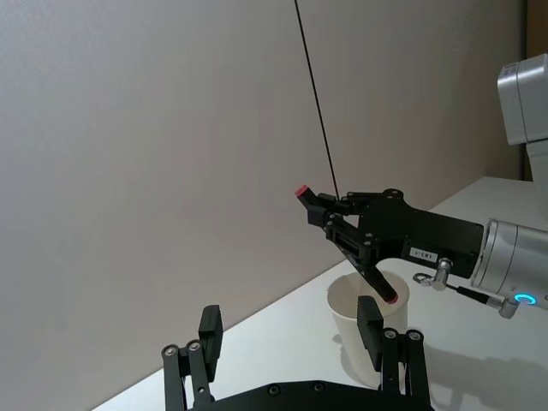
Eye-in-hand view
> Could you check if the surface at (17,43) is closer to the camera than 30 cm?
no
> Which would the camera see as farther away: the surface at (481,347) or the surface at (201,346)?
the surface at (481,347)
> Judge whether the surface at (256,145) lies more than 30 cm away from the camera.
yes
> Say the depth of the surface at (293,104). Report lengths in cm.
53.0 cm
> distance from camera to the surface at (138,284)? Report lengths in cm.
46.7 cm
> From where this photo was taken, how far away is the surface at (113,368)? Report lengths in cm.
47.0 cm
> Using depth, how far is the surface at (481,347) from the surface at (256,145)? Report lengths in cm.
39.4 cm
